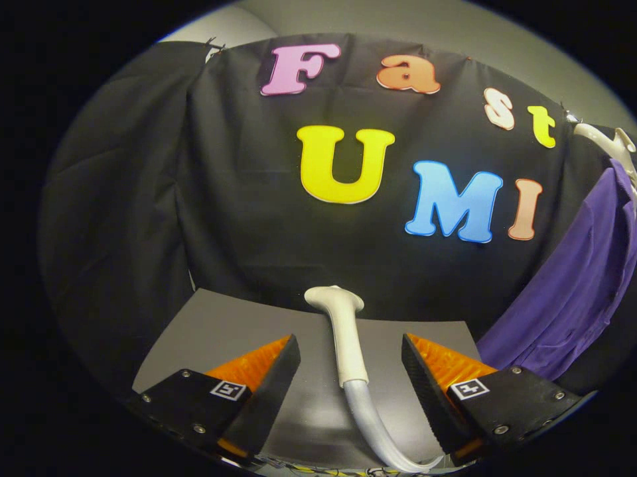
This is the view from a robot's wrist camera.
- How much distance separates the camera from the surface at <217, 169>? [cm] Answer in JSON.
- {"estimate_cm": 65.3}
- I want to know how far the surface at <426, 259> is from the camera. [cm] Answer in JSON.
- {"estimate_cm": 75.4}
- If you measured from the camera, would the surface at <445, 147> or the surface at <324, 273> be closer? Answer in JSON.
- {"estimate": "surface at <445, 147>"}
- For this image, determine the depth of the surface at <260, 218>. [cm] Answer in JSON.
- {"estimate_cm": 74.4}
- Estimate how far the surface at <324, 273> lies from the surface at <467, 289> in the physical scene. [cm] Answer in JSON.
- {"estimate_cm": 63.1}
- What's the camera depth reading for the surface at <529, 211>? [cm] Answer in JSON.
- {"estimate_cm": 57.7}
